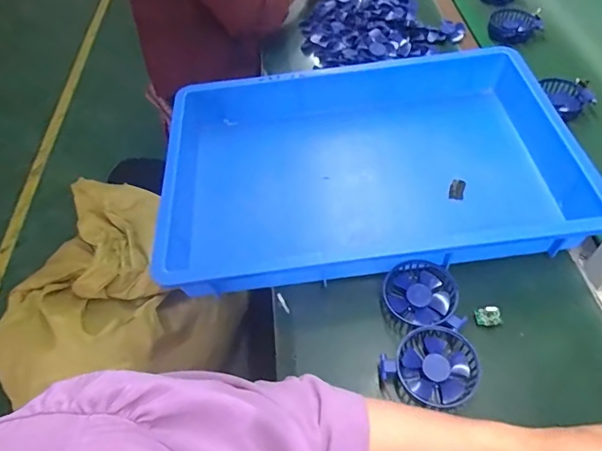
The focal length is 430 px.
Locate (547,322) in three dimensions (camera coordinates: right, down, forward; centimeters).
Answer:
(29.6, 11.7, 50.5)

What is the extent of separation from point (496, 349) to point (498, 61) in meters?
0.460

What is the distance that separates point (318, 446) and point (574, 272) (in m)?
0.397

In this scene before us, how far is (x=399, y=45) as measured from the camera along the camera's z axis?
0.799 m

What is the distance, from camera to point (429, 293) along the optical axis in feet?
1.709

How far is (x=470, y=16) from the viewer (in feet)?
2.963

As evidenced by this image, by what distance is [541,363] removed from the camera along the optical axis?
1.620 ft

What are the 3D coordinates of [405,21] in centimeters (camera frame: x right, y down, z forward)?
(20.7, -40.3, 84.6)

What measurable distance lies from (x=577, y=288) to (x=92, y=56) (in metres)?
2.285

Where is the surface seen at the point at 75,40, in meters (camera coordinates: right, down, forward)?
(-1.043, -0.857, 2.048)

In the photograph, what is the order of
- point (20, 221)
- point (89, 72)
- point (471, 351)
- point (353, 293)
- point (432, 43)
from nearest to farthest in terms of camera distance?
point (471, 351)
point (353, 293)
point (432, 43)
point (20, 221)
point (89, 72)

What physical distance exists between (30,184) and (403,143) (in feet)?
4.331

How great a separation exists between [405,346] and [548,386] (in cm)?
17.1

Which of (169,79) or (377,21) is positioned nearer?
(377,21)

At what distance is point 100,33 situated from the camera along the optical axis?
86.56 inches

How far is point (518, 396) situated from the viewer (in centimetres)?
49.5

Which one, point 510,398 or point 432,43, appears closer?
point 510,398

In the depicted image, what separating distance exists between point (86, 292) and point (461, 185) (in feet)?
2.564

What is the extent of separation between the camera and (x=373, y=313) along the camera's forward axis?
1.784 ft

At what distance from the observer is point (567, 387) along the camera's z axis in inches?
18.72

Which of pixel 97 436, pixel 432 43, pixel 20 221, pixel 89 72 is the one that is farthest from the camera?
pixel 89 72

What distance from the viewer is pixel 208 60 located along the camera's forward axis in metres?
1.133

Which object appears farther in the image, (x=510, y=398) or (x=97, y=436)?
(x=510, y=398)
